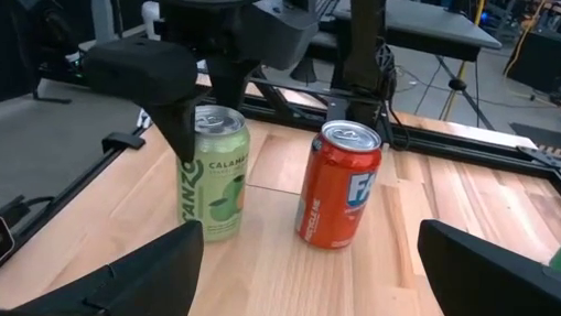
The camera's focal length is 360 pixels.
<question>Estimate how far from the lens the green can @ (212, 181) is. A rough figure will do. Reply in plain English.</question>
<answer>About 303 mm.</answer>
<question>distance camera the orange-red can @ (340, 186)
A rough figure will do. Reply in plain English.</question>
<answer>About 316 mm from the camera.</answer>
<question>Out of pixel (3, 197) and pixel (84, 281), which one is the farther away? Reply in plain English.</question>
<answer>Pixel (3, 197) is more distant.</answer>
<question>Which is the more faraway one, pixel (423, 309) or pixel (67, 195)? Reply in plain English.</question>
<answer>The farther one is pixel (67, 195).</answer>
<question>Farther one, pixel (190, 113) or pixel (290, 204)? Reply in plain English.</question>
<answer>Pixel (290, 204) is more distant.</answer>
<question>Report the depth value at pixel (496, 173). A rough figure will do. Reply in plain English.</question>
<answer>Approximately 647 mm.</answer>
